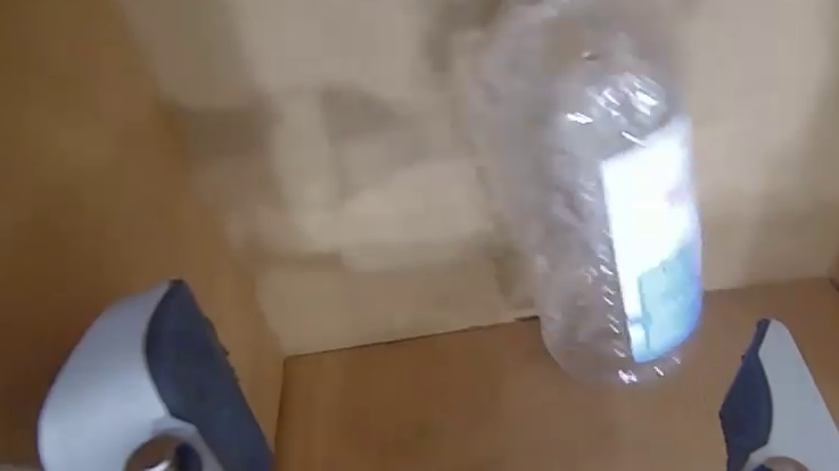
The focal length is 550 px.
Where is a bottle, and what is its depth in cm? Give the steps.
Position in the image: (582, 129)
Edge pixels: (483, 153), (676, 100)
Size in the image = sqrt((676 - 483)**2 + (153 - 100)**2) = 200 px
Physical size ~ 5.8 cm
Depth = focal length * physical size / size in the image = 550 * 5.8 / 200 = 15.9 cm
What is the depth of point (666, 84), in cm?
14.7
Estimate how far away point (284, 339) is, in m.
0.256
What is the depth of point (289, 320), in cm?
24.8
